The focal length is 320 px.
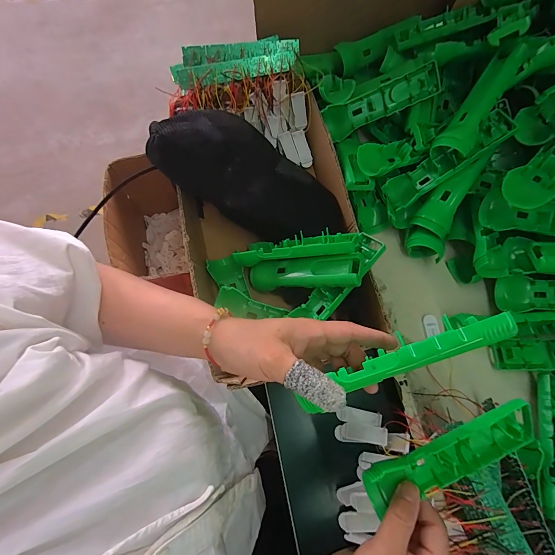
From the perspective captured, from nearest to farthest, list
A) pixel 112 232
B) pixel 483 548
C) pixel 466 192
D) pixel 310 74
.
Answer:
pixel 483 548
pixel 466 192
pixel 310 74
pixel 112 232

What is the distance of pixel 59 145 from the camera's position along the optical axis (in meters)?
1.178

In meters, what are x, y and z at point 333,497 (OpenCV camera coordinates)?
(0.082, 0.323, 0.467)

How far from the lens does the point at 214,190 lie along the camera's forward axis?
0.420 meters

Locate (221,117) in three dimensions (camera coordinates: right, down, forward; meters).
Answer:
(-0.077, -0.219, 0.435)

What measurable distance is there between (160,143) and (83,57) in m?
1.265

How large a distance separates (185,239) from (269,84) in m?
0.262

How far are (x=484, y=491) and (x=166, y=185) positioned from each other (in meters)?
0.966

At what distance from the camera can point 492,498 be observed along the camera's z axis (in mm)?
331

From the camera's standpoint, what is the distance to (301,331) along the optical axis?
0.255 metres

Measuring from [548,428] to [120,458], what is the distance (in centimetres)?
45.5

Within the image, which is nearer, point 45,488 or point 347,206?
point 45,488

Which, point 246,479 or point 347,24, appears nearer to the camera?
point 246,479

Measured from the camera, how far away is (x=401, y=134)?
0.488 m

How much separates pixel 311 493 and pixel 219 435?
276 millimetres

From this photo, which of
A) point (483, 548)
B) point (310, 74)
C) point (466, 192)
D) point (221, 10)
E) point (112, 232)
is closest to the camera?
point (483, 548)

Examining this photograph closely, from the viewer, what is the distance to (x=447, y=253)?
0.460m

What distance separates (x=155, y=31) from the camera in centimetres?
138.1

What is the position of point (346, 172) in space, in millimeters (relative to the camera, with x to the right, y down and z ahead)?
(96, -146, 444)

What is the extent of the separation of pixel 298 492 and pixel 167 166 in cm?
51.5

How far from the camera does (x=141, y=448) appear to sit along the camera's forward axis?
0.722 ft

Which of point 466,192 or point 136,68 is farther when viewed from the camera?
point 136,68

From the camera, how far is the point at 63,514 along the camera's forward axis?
0.533 ft
